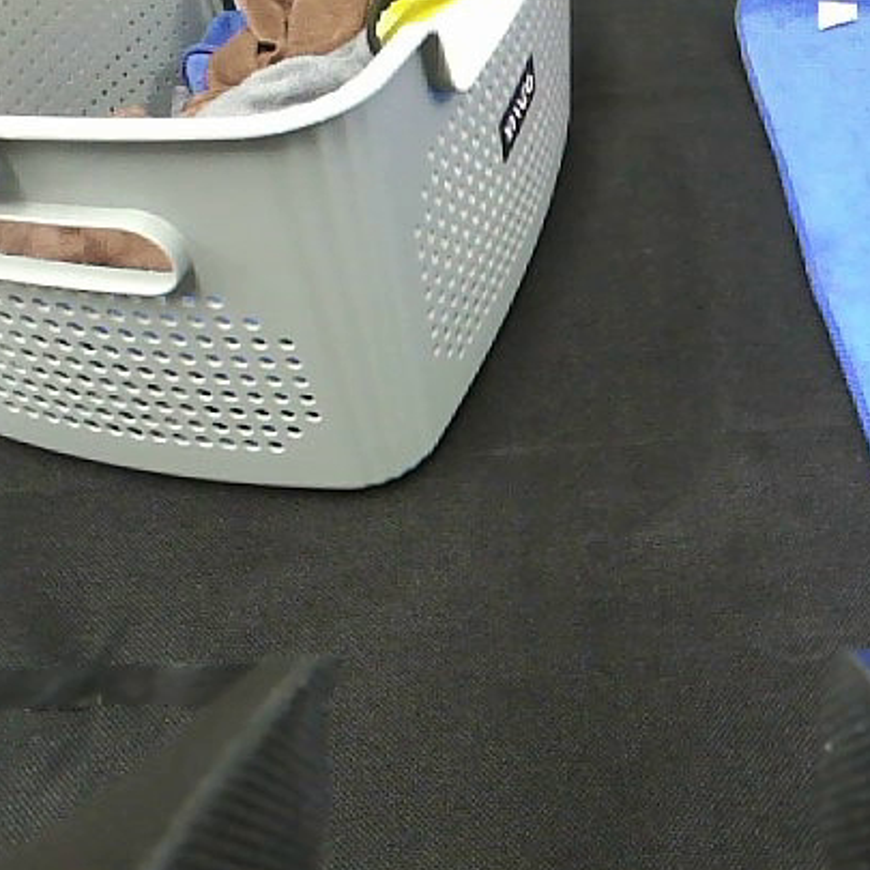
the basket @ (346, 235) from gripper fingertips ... 10.7 inches
